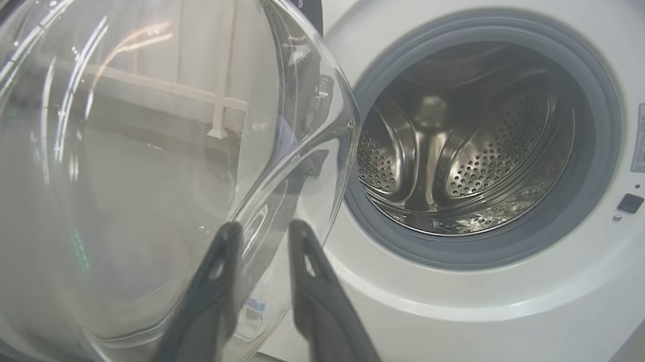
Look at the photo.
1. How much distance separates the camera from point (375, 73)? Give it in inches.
17.5 in
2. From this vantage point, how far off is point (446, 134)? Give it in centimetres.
50.7 cm
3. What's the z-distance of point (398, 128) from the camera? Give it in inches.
20.0 in
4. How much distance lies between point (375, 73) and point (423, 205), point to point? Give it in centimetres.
21.2 cm
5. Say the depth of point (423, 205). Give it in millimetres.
550 mm
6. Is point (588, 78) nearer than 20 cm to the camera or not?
No
